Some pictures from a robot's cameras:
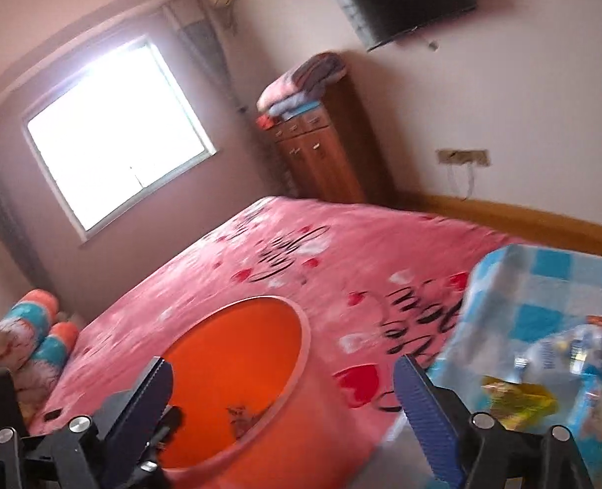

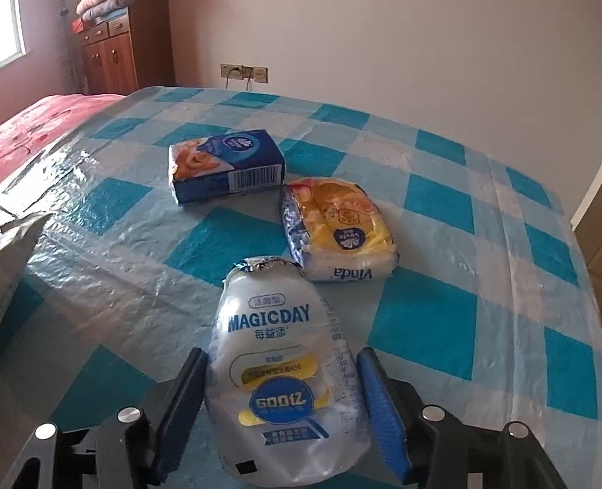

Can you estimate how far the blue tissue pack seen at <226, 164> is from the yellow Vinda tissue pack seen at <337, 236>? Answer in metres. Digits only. 0.08
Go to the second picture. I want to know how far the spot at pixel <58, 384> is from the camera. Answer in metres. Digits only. 0.10
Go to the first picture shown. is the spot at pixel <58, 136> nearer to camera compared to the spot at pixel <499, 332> no
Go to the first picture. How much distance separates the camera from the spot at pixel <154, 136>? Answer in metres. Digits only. 2.42
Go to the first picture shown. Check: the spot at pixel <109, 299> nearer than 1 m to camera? no
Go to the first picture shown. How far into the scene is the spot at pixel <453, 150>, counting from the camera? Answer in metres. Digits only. 1.50
